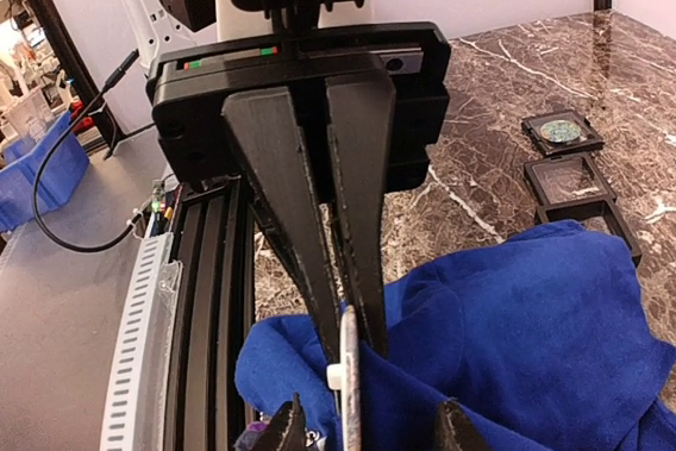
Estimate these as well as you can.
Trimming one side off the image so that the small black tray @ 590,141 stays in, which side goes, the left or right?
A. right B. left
B
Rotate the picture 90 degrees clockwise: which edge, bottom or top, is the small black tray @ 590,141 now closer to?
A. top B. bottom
B
